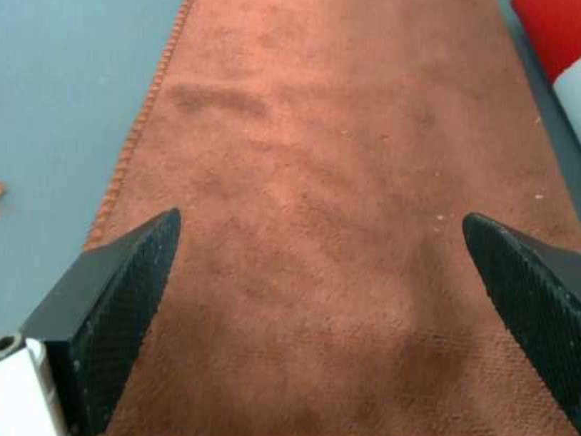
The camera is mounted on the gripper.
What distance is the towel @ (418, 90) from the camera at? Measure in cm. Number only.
19.3
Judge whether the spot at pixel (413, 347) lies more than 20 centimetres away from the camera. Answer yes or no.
No.
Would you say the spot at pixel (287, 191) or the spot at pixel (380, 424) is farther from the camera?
spot at pixel (287, 191)
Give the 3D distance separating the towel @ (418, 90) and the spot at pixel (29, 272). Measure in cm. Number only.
19.5
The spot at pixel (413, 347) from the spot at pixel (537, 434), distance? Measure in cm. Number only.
4.5
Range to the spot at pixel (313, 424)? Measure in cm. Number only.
11.7
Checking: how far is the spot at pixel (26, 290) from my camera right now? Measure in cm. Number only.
13.0
